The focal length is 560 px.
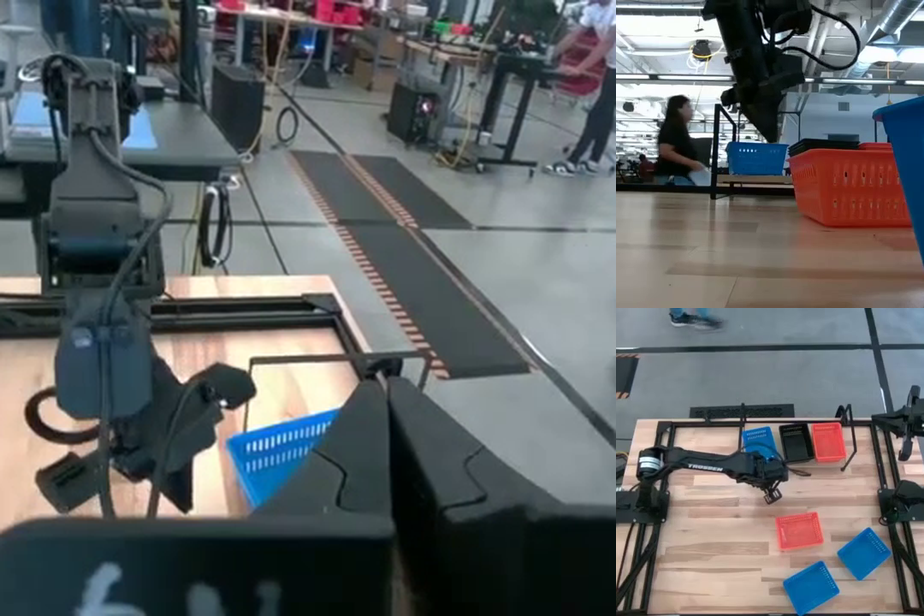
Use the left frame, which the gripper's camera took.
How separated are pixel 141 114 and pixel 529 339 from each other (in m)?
2.063

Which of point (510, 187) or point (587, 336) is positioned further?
point (510, 187)

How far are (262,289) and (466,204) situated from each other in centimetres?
353.9

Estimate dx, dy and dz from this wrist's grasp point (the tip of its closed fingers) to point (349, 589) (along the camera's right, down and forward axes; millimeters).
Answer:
(-11, -1, -74)

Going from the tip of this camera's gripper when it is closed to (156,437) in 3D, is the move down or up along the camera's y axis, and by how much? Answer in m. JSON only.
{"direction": "down", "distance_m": 0.076}

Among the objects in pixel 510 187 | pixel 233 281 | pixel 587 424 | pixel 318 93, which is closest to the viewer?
pixel 233 281

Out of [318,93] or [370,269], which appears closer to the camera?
[370,269]

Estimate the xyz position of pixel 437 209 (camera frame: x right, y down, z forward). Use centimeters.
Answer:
(94.9, -72.1, 404.3)

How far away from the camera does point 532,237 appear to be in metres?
3.839

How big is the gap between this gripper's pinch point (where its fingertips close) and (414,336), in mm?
2504

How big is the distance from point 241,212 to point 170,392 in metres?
3.163

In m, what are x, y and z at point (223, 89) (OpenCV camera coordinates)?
(-0.625, -1.615, 4.118)

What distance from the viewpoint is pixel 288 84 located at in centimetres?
605.2

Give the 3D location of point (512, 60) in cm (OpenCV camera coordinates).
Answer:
(170.4, -206.1, 455.4)

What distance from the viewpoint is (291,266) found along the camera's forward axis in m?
2.988

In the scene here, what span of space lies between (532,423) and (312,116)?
4.236 metres

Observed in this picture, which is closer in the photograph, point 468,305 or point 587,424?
point 587,424

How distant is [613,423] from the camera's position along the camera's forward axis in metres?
2.201

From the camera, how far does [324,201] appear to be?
3.906m

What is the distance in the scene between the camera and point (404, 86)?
503.7 cm

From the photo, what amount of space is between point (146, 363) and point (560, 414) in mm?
2199

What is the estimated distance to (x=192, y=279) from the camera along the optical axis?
103.2 cm

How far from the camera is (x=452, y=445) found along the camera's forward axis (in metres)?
0.075

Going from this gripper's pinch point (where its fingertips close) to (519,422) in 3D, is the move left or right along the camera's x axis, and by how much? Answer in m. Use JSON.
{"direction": "right", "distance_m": 0.816}

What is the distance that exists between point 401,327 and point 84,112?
2245mm

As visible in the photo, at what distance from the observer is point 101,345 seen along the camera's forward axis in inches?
13.50

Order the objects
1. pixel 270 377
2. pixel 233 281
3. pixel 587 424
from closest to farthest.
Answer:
pixel 270 377, pixel 233 281, pixel 587 424
